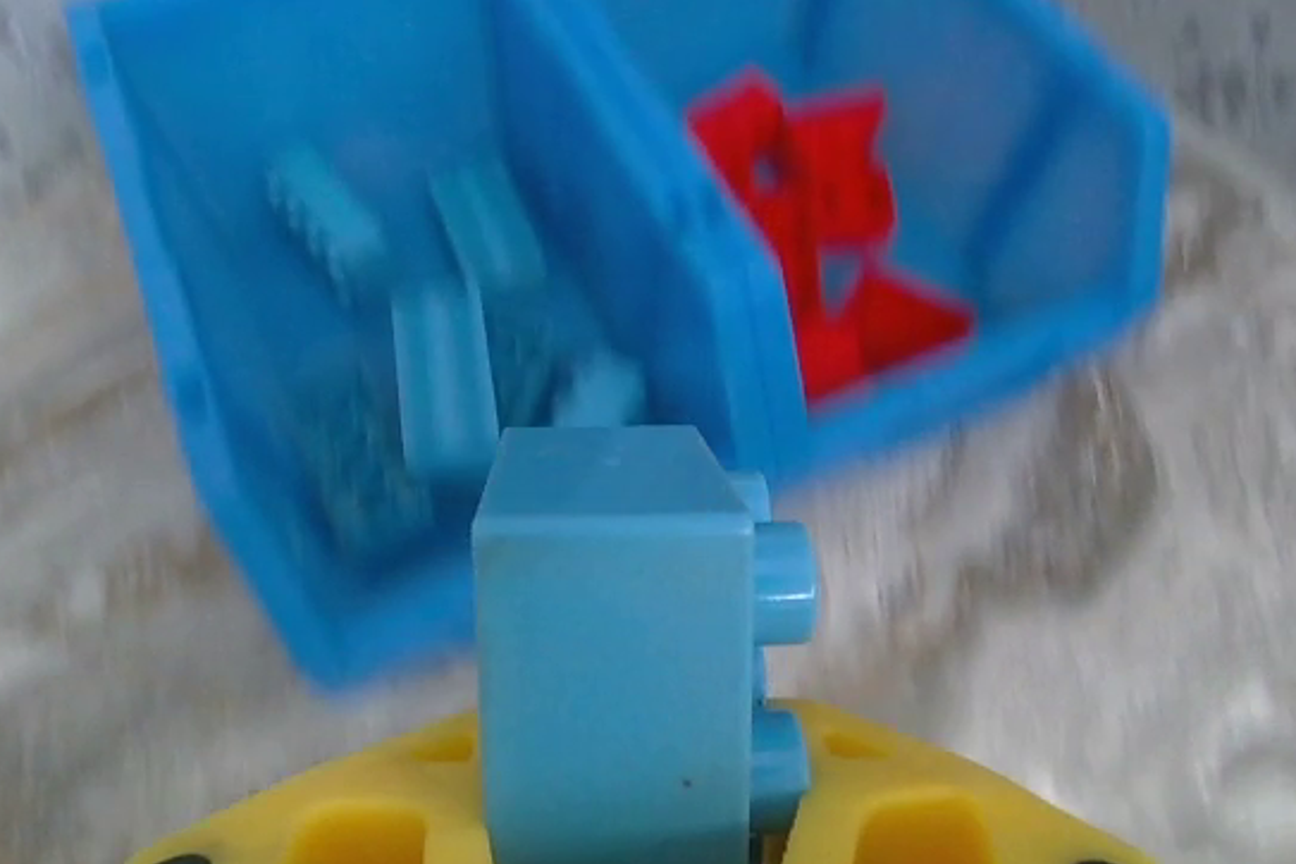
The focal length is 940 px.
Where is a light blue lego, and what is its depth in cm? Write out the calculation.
Pixel: (628, 581)
Edges: (480, 704), (760, 704)
Apparent size = 760 - 480 = 280 px
Physical size ≈ 1.9 cm
Distance = focal length · physical size / apparent size = 940 · 1.9 / 280 = 6.4 cm
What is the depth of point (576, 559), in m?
0.061
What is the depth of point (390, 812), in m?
0.069
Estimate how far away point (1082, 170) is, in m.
0.317
